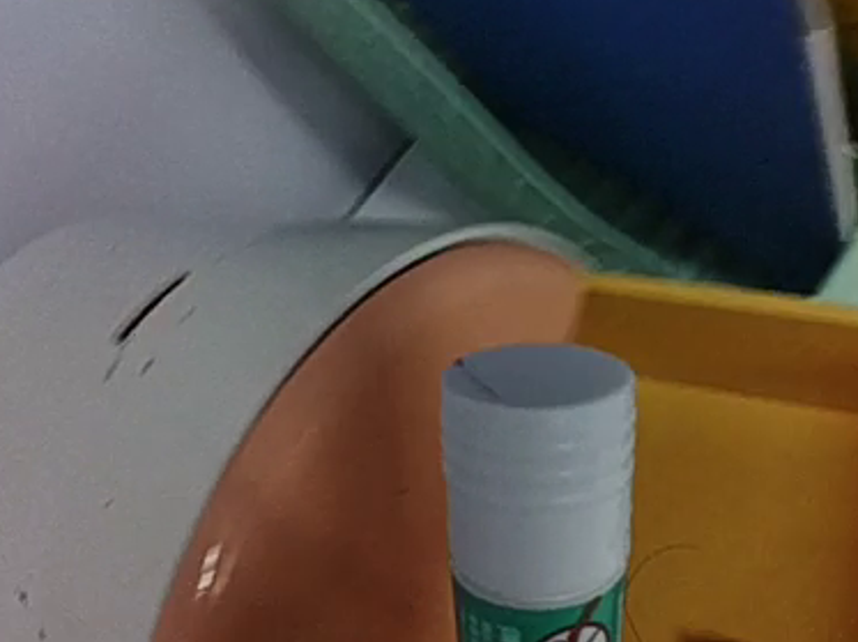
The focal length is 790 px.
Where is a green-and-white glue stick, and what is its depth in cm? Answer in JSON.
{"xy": [539, 415], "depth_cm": 7.1}
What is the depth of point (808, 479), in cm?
22.4
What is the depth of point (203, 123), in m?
0.42
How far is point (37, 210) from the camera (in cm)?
37.3
